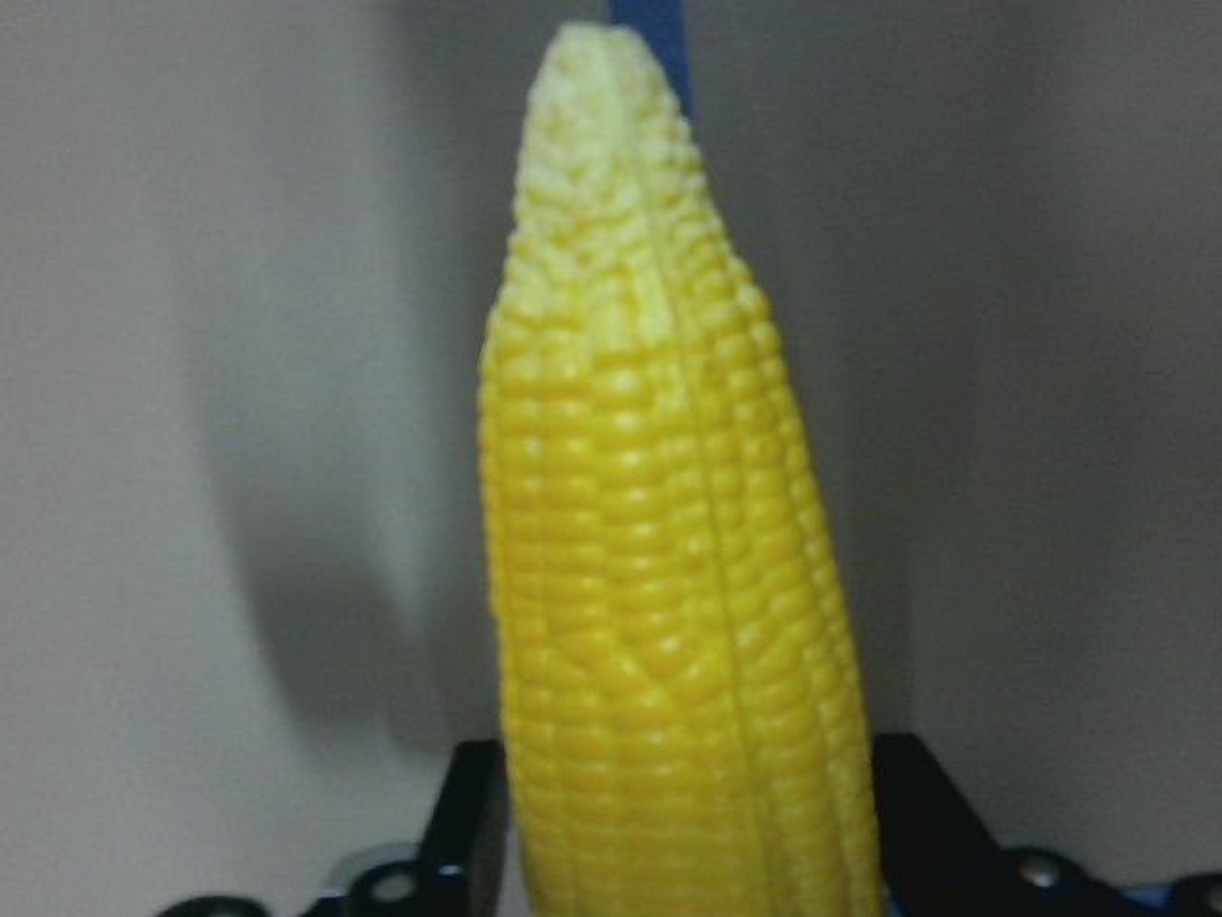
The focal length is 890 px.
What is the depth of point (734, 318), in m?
0.101
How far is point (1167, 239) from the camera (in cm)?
13.3
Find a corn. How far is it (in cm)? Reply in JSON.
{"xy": [684, 725], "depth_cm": 10.2}
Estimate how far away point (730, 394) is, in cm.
10.0
